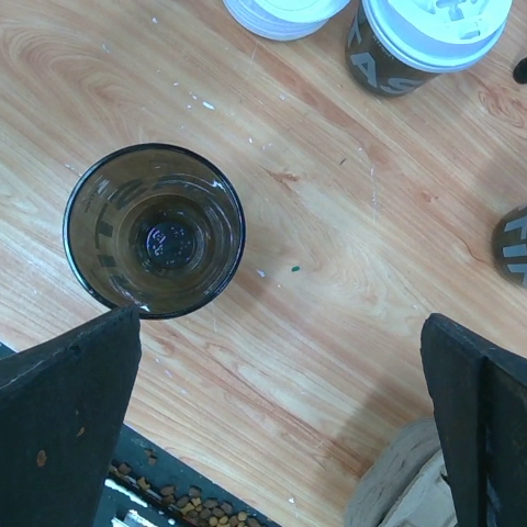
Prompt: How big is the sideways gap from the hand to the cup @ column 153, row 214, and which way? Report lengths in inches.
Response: Should be 3.6 inches to the left.

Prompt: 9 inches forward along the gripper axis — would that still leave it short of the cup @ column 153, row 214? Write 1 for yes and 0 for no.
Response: 0

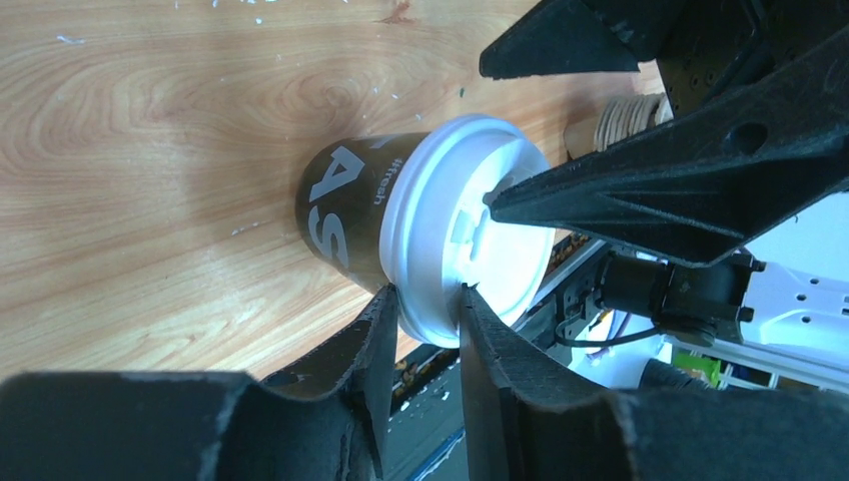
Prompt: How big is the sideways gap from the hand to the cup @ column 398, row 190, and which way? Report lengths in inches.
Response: Should be 0.4 inches to the left.

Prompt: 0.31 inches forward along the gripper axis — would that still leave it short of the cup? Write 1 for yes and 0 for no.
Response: 1

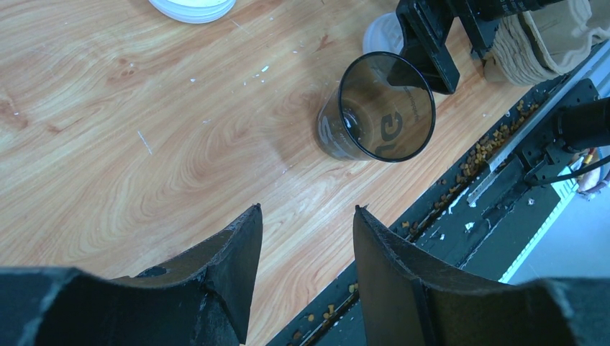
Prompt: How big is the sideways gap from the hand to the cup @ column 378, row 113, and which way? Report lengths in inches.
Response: Should be 2.7 inches to the right.

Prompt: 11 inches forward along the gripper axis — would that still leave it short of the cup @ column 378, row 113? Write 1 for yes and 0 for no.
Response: 0

